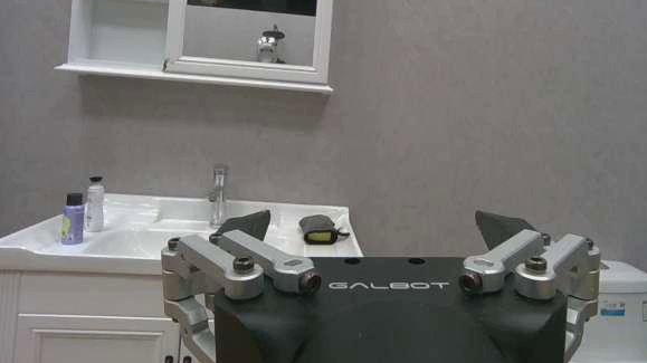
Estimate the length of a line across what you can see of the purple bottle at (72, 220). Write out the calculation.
Physical size ~ 12.6 cm
Opposite edges: (71, 245), (75, 193)
Apparent size = sqrt((75 - 71)**2 + (245 - 193)**2) = 52 px
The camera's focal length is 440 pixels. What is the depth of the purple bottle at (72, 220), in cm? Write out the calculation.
Depth = focal length * physical size / apparent size = 440 * 12.6 / 52 = 106.6 cm
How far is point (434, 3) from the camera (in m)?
1.416
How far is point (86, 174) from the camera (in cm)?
132.4
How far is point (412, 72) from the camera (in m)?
1.416
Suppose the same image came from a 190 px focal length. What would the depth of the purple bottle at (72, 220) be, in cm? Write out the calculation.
Depth = focal length * physical size / apparent size = 190 * 12.6 / 52 = 46.0 cm
